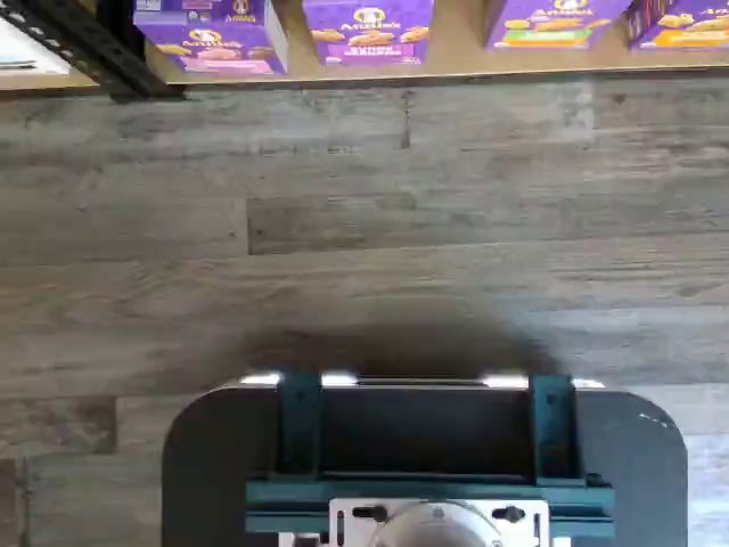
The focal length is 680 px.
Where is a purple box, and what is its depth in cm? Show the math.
Position in the image: (353, 31)
Endpoints: (311, 33), (428, 33)
Apparent size = 428 - 311 = 117 px
Physical size ≈ 13.8 cm
Depth = focal length * physical size / apparent size = 680 * 13.8 / 117 = 80.2 cm
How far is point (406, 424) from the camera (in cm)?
65.7
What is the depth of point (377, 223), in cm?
99.3
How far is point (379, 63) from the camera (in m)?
0.913
